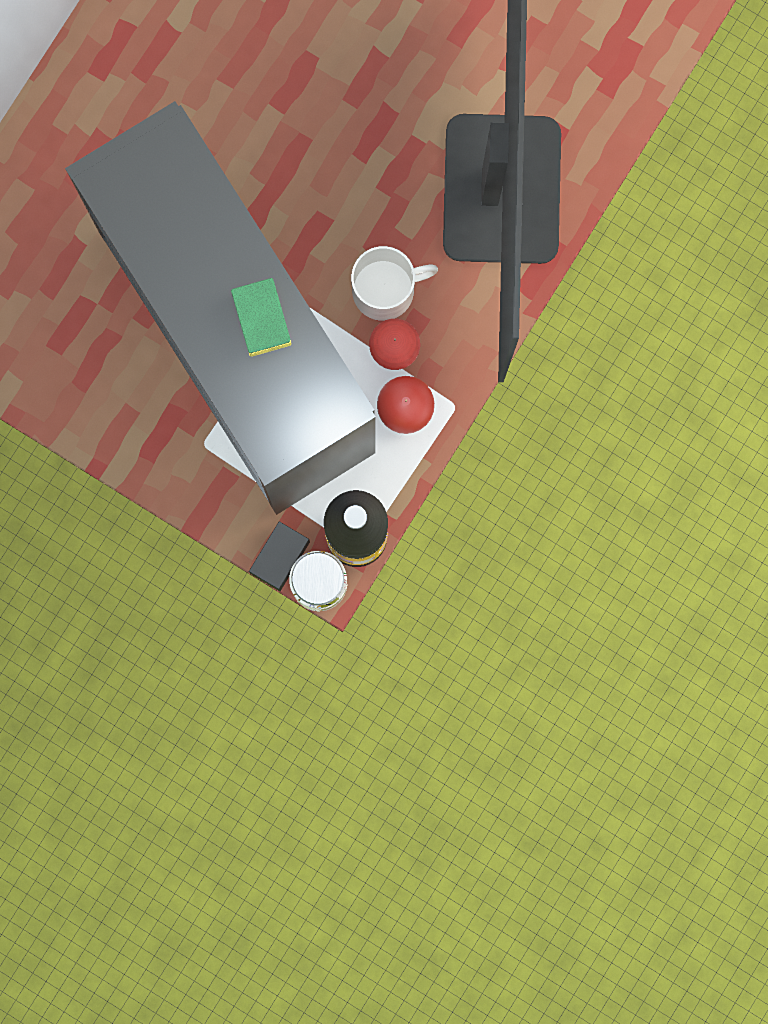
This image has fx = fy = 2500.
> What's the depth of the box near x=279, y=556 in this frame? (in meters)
3.58 metres
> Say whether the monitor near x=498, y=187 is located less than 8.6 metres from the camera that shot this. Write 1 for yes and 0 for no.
1
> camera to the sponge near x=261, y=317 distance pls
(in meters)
3.23 metres
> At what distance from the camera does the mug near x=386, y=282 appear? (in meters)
3.67 metres
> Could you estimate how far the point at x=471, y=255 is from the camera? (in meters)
3.67 metres
